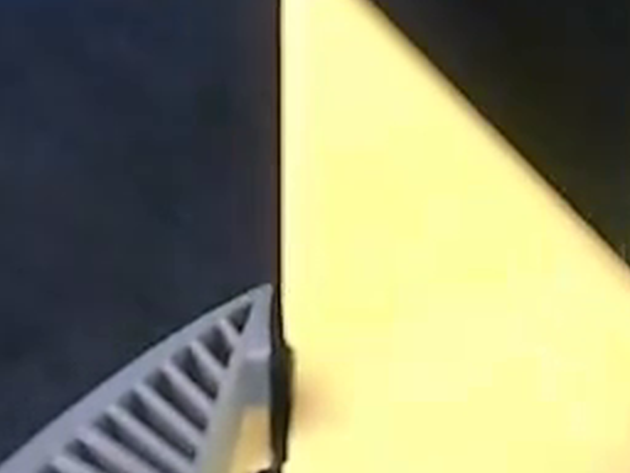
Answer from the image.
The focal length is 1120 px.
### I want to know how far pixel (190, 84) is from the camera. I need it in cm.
14.0 cm

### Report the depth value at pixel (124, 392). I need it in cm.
10.9 cm

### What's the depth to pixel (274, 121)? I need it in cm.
14.3 cm

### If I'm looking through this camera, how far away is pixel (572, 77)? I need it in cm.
13.7 cm

